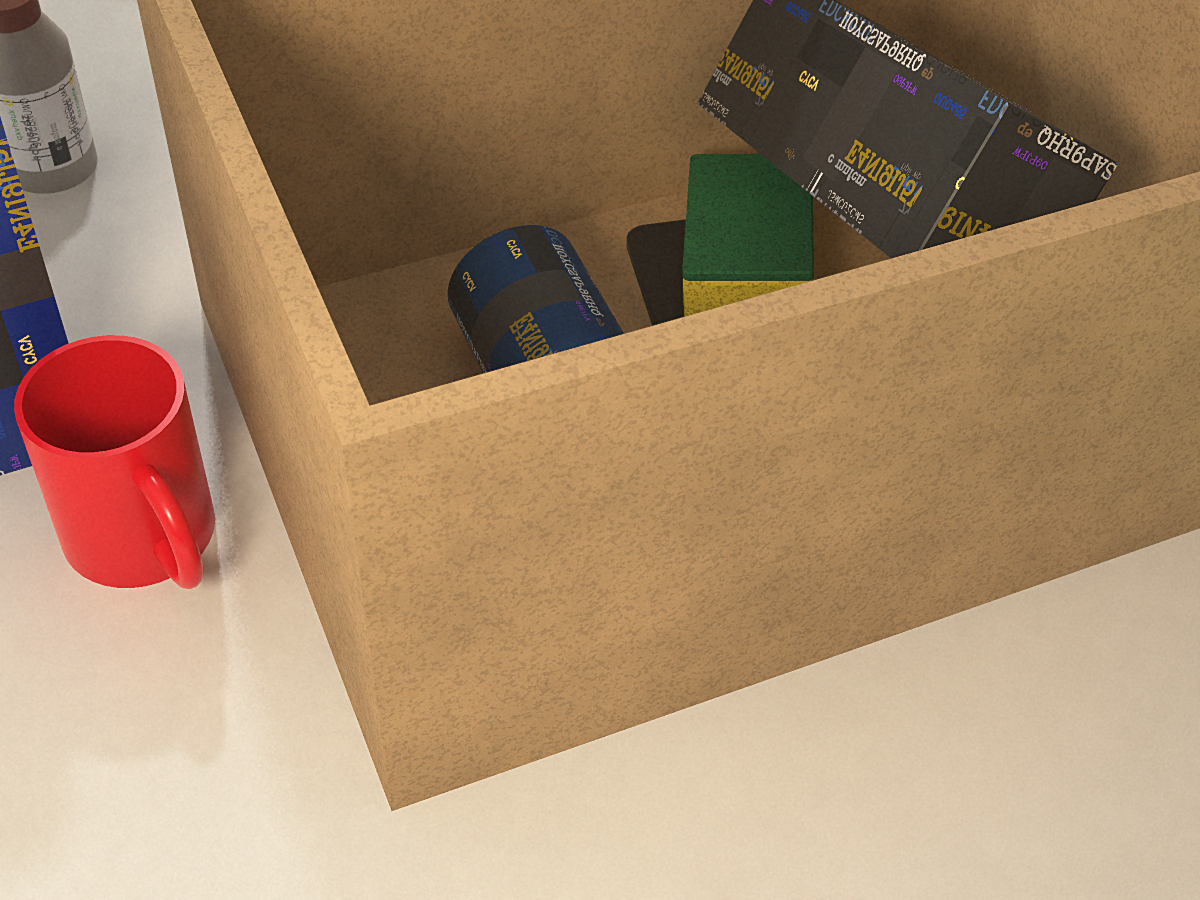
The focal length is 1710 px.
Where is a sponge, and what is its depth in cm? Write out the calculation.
Location: (743, 231)
Opposite edges: (685, 235), (813, 235)
Span in pixels = 813 - 685 = 128 px
Real span ≈ 6.1 cm
Distance from the camera = focal length · real span / span in pixels = 1710 · 6.1 / 128 = 81.5 cm
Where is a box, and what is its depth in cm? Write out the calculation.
Location: (891, 129)
Opposite edges: (852, 226), (946, 63)
Span in pixels = √((946 - 852)² + (226 - 63)²) = 188 px
Real span ≈ 7.4 cm
Distance from the camera = focal length · real span / span in pixels = 1710 · 7.4 / 188 = 67.3 cm
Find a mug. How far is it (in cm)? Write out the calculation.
Location: (126, 480)
Opposite edges: (85, 338), (143, 586)
Span in pixels = √((143 - 85)² + (586 - 338)²) = 255 px
Real span ≈ 10.8 cm
Distance from the camera = focal length · real span / span in pixels = 1710 · 10.8 / 255 = 72.4 cm
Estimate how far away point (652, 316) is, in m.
0.833
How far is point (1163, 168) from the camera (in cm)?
73.1
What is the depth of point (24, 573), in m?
0.735
